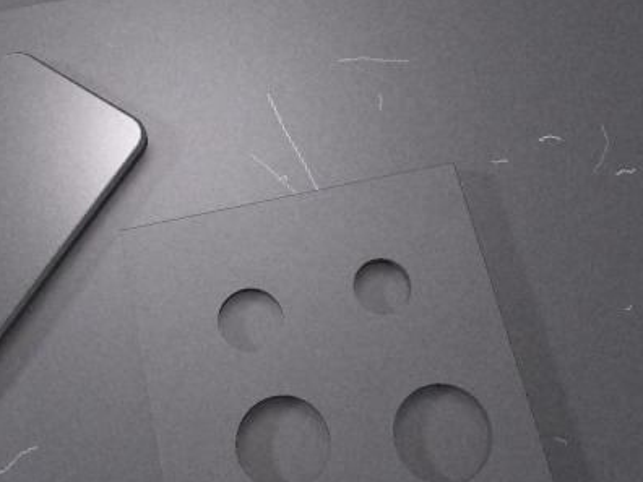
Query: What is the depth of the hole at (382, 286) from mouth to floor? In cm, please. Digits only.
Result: 0.6
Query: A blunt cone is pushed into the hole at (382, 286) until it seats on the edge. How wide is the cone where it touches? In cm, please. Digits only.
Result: 2.1
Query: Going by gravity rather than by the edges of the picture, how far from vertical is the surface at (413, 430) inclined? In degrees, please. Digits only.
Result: 90
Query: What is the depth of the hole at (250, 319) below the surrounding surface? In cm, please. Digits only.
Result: 0.5
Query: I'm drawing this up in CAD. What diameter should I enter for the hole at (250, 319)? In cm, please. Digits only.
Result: 2.3
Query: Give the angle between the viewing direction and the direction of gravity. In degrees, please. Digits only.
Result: 18
